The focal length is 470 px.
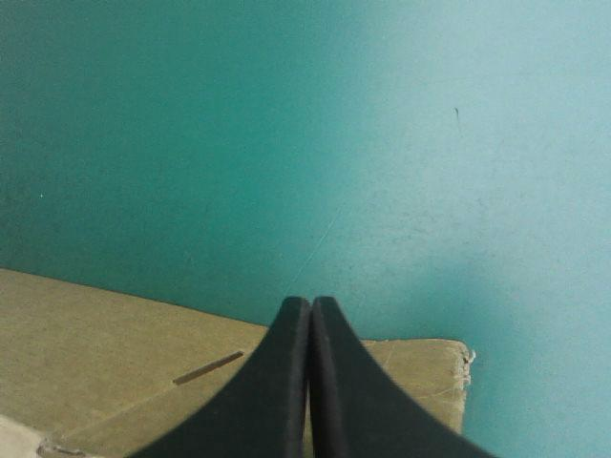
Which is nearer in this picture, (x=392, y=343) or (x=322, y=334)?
(x=322, y=334)

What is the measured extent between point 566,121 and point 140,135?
0.924 ft

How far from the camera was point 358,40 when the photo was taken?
1.017 feet

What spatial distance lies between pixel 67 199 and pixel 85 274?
61 mm

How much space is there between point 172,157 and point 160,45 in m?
0.089

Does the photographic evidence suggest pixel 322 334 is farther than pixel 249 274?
No

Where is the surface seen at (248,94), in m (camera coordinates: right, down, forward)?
(-0.039, -0.078, 0.330)

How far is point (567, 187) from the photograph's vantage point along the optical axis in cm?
26.0

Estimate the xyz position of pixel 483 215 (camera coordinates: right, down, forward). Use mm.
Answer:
(103, 5, 272)

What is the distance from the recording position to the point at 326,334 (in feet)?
0.319

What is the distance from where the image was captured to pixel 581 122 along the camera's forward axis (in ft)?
0.862

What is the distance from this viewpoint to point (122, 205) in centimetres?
34.9

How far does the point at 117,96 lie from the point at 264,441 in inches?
13.84

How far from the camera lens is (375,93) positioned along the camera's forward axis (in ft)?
0.987

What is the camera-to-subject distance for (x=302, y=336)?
0.097 m

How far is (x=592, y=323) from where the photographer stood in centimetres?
24.8
